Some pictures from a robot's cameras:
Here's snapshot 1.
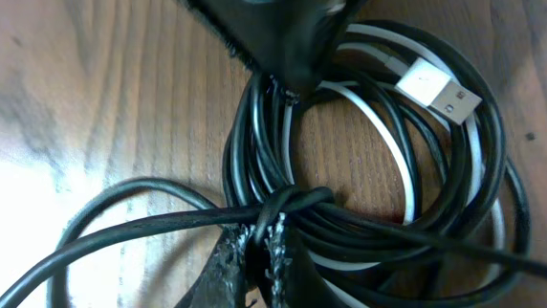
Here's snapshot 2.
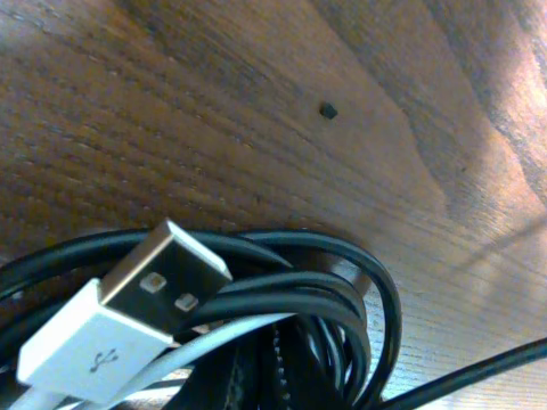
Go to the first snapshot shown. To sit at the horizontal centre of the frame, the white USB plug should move left.
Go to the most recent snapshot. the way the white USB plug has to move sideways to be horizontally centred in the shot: right.
